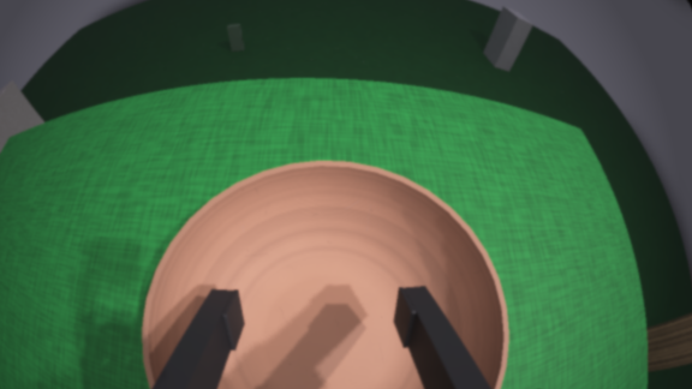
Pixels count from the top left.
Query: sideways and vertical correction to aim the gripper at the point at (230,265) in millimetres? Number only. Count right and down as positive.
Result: [-43, -4]
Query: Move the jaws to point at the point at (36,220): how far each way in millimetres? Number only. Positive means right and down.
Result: [-259, -16]
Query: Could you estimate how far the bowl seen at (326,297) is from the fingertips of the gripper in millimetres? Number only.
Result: 30
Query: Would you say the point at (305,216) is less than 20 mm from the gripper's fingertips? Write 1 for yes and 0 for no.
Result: 0
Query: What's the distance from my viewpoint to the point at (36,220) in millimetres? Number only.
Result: 145
